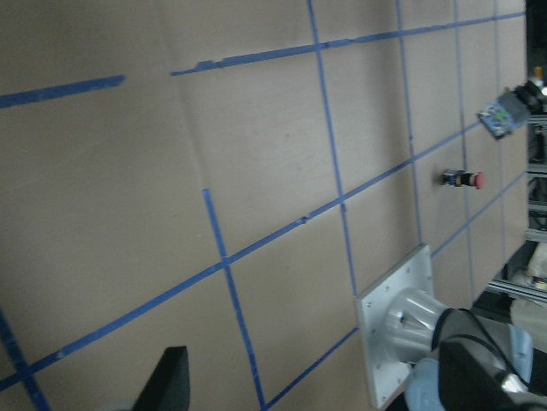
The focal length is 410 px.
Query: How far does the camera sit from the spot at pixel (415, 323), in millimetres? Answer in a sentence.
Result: The spot at pixel (415, 323) appears at a camera distance of 704 millimetres.
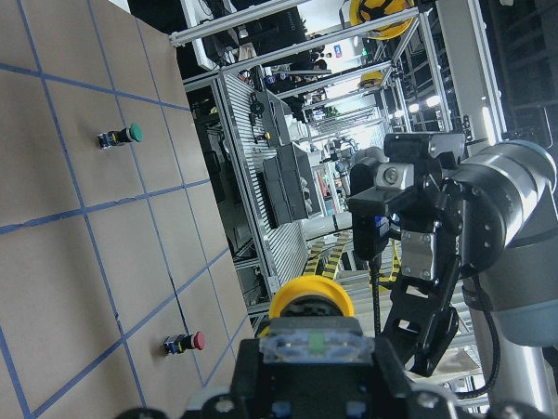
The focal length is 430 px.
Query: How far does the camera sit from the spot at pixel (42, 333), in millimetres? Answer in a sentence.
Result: The spot at pixel (42, 333) appears at a camera distance of 602 millimetres.
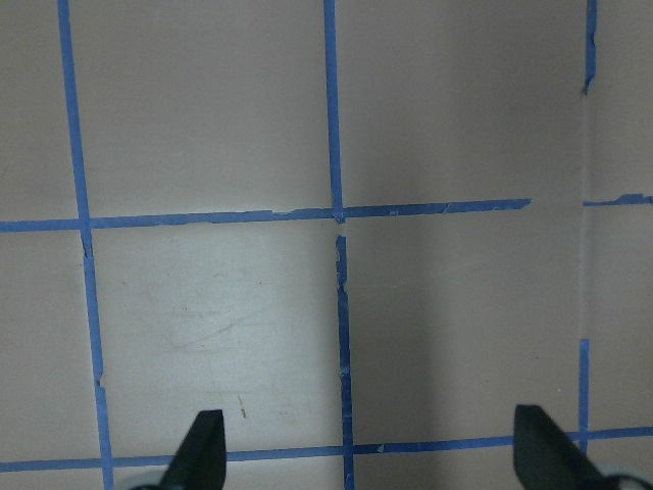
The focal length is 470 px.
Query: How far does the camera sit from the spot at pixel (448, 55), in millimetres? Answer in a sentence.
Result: The spot at pixel (448, 55) appears at a camera distance of 444 millimetres.
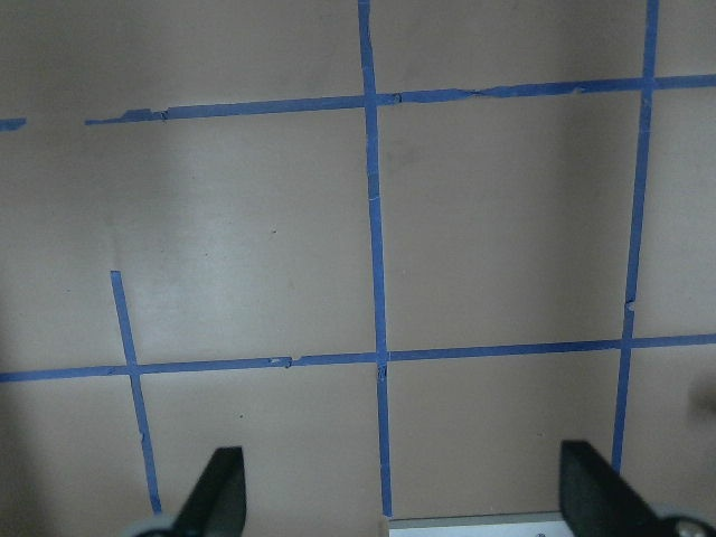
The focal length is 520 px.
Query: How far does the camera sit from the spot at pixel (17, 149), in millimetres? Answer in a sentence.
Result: The spot at pixel (17, 149) appears at a camera distance of 462 millimetres.
